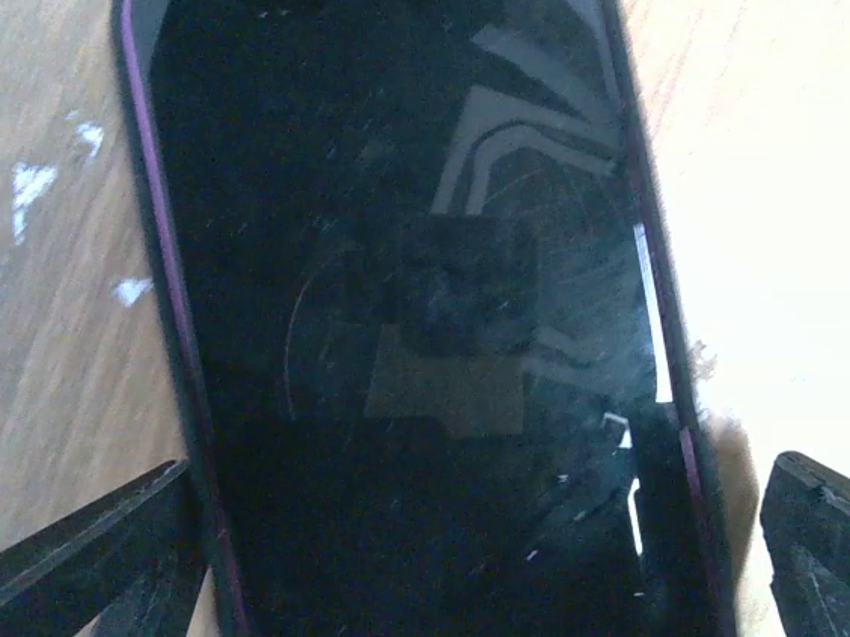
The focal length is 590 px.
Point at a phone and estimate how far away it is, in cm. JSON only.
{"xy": [413, 271], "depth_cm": 9.8}
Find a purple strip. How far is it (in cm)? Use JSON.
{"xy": [155, 188], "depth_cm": 9.6}
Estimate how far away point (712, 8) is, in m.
0.101
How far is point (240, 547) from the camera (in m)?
0.095
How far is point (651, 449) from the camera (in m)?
0.099
